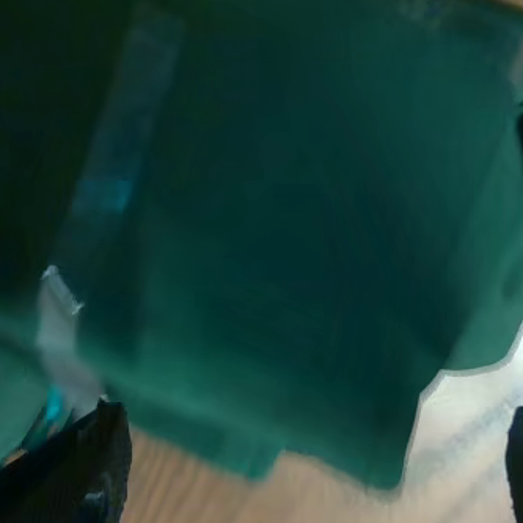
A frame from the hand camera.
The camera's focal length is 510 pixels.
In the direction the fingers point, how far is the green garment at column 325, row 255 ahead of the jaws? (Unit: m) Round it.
Approximately 0.03 m.
